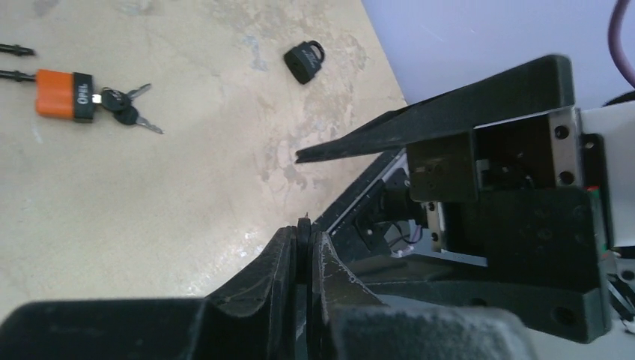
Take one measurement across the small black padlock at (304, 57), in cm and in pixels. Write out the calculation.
True size ≈ 5.1 cm
Endpoints: (297, 46), (315, 73)
Size in pixels = √((315 − 297)² + (73 − 46)²) = 32 px
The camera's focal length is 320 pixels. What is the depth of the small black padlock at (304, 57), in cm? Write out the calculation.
Depth = focal length × true size ÷ size in pixels = 320 × 5.1 ÷ 32 = 51.0 cm
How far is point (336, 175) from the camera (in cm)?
56.2
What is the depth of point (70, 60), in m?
0.321
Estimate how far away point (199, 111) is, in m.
0.406
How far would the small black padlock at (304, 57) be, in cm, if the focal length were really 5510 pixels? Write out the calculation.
Depth = focal length × true size ÷ size in pixels = 5510 × 5.1 ÷ 32 = 878.2 cm
